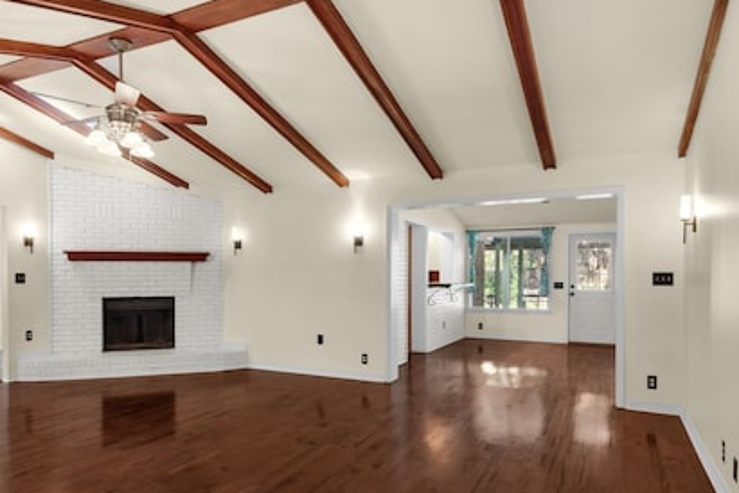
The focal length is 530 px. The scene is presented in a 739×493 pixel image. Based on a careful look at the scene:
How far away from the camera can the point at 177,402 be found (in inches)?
203

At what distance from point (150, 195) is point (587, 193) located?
532 cm

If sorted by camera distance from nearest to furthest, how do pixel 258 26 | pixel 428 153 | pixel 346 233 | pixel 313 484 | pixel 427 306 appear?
pixel 313 484
pixel 258 26
pixel 428 153
pixel 346 233
pixel 427 306

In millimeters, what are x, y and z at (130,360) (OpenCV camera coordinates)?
(-3109, 1486, 6505)

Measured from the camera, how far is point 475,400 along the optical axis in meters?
5.38

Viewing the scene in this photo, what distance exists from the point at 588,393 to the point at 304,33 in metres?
4.65

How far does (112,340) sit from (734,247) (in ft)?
21.8

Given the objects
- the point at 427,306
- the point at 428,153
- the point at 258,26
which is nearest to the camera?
the point at 258,26

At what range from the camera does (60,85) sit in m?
4.96

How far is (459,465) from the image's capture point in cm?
355

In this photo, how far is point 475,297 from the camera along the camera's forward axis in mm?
10656

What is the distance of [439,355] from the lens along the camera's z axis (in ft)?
27.2

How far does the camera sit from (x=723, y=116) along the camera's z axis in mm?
3356

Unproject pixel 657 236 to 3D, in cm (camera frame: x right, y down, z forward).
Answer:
(265, -7, 511)

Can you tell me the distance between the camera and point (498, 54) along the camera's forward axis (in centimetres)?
396

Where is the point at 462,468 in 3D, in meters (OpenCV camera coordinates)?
(0.62, 1.50, 3.48)

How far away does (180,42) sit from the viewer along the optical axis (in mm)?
3997

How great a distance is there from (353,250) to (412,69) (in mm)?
2711

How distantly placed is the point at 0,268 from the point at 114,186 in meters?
1.71

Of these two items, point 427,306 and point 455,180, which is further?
point 427,306

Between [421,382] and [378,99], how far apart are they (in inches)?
133

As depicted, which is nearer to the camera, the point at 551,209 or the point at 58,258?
the point at 58,258

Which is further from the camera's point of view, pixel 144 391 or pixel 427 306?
pixel 427 306
